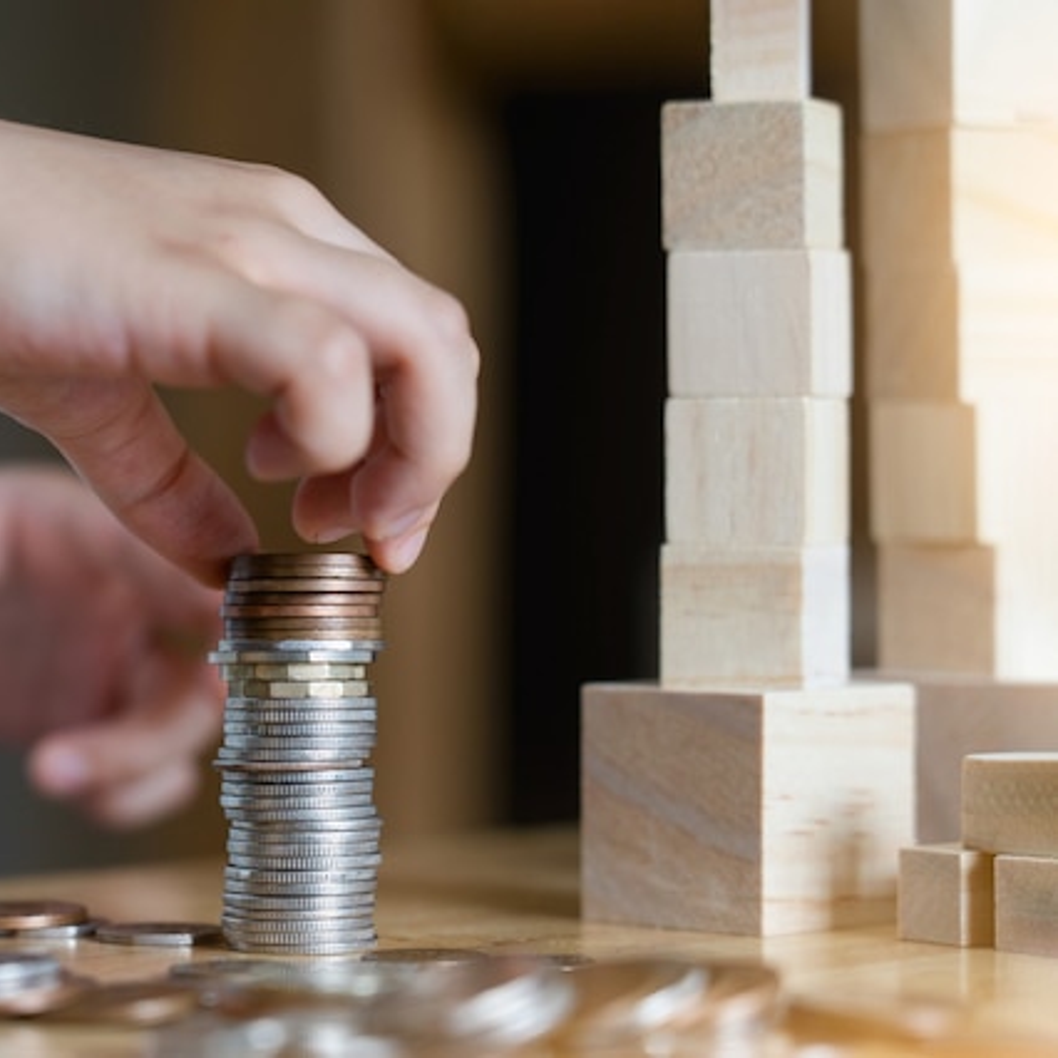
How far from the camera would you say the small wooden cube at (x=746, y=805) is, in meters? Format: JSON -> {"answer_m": 0.571}
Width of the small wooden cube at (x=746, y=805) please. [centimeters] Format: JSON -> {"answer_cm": 3.9}
